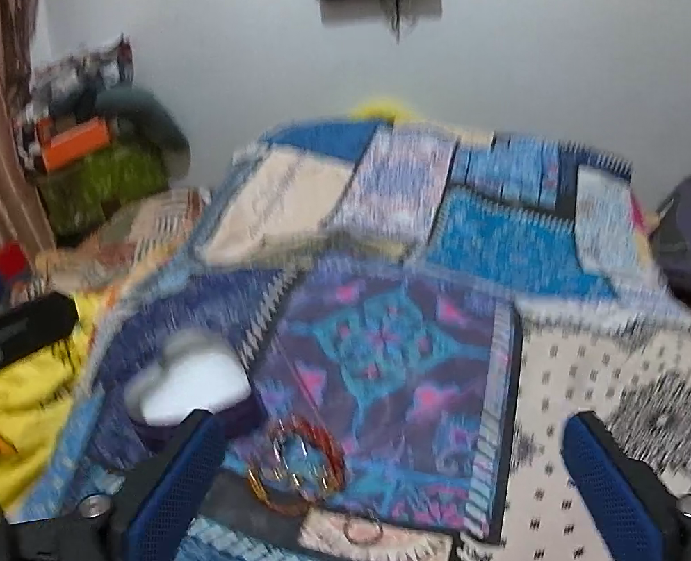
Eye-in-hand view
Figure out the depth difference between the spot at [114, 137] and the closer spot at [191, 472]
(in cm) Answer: 138.0 centimeters
